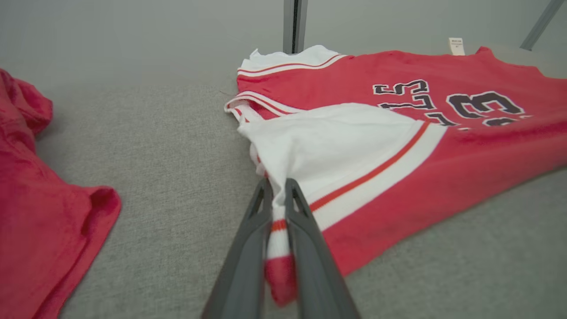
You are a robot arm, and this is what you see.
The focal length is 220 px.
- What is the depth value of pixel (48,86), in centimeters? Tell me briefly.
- Pixel (48,86) sits 28.2 centimeters from the camera.
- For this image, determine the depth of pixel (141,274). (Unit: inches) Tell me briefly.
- In this image, the depth of pixel (141,274) is roughly 4.5 inches.
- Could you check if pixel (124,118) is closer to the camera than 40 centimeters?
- Yes
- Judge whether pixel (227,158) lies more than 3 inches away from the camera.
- Yes
